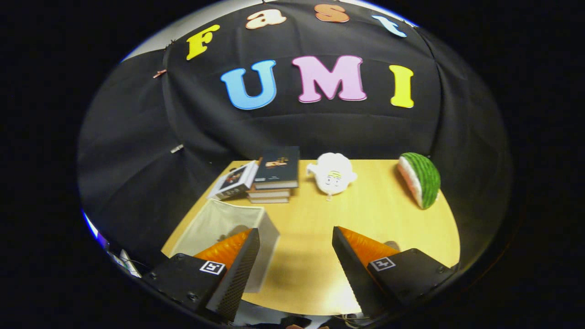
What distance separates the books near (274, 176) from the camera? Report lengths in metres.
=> 0.529 metres.
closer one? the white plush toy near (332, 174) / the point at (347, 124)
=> The white plush toy near (332, 174).
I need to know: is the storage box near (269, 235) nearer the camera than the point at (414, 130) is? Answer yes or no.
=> Yes.
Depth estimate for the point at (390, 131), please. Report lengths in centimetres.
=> 74.0 centimetres.
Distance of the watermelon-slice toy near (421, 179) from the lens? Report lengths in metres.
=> 0.392 metres.
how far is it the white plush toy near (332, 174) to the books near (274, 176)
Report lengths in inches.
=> 8.2 inches.
